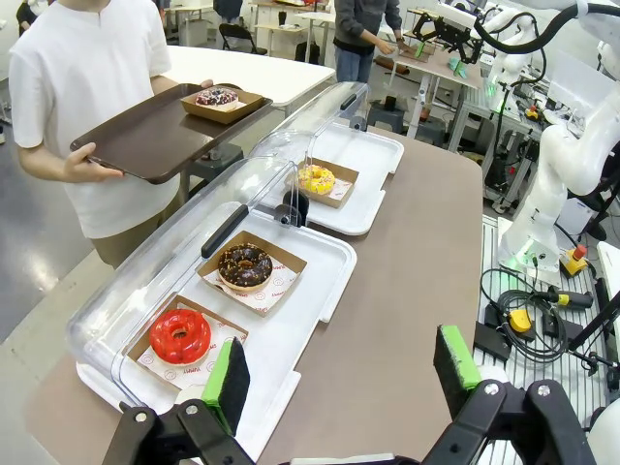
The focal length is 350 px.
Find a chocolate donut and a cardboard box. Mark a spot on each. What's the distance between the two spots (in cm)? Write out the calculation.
Chocolate donut: at (244, 266), depth ≈ 58.1 cm
Cardboard box: at (262, 300), depth ≈ 55.5 cm
Offset in the image plane ≈ 6.2 cm
Depth offset = 58.1 - 55.5 = 2.6 cm
Distance = √(offset in the image plane² + depth offset²) = √(6.2² + 2.6²) = 6.7 cm
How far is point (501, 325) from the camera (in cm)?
73.4
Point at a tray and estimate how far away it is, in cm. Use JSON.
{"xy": [130, 144], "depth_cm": 54.9}
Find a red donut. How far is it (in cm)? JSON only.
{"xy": [179, 336], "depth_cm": 46.8}
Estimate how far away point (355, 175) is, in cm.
82.8
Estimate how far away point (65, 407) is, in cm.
38.6
